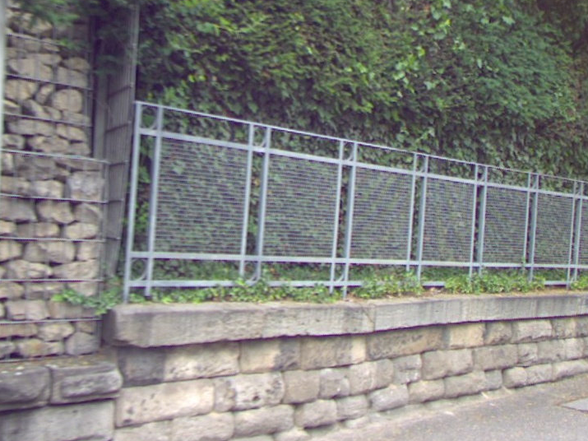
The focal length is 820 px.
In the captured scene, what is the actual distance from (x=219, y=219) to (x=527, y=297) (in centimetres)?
324

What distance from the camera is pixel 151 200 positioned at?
4744 millimetres

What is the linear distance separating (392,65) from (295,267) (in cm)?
159

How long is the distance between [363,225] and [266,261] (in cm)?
103

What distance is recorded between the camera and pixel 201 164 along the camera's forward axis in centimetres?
499

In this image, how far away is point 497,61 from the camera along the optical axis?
6.88 metres

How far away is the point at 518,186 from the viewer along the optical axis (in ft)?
25.0

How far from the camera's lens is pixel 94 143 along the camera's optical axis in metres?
4.72

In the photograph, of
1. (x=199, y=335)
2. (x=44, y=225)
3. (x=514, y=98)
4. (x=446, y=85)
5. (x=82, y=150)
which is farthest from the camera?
(x=514, y=98)

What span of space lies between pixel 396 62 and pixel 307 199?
1190 millimetres

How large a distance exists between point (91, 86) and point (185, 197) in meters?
0.86

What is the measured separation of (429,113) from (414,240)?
0.97 m

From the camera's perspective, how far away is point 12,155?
3.83 metres

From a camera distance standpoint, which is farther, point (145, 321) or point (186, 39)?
point (186, 39)

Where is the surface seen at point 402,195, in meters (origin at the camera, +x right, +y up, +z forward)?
(0.80, 0.18, 6.42)

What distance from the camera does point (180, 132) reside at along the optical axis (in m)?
4.51

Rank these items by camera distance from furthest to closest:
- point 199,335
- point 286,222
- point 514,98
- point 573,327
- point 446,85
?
point 573,327
point 514,98
point 446,85
point 286,222
point 199,335

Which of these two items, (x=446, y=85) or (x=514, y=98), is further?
(x=514, y=98)

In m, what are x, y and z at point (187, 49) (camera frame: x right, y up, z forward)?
(-0.65, 0.99, 4.89)

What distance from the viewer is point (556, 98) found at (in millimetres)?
7613

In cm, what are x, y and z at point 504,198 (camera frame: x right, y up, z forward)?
(179, 18, 744)

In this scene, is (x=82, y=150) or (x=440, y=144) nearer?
(x=82, y=150)

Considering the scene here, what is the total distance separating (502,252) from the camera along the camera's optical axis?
754 centimetres
